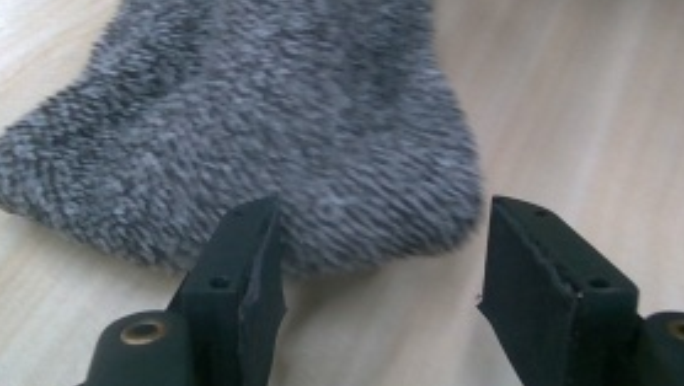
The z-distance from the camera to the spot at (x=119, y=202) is 94 mm.
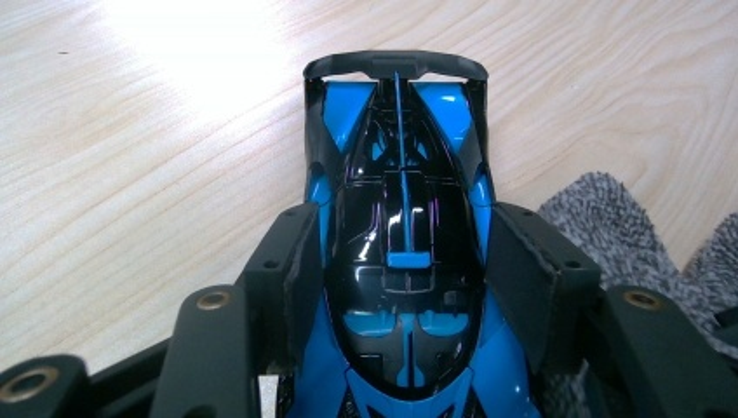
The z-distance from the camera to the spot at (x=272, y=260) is 73 mm.
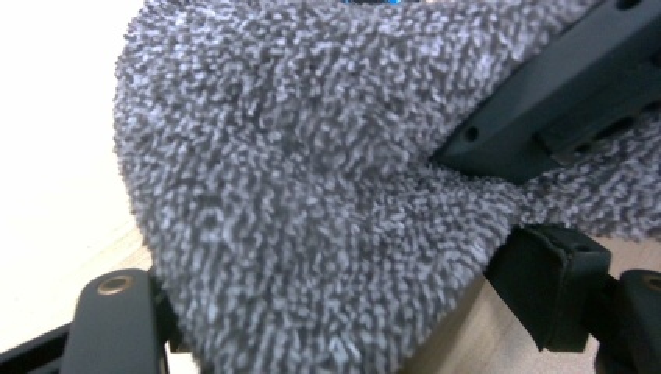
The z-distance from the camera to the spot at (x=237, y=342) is 45 mm.
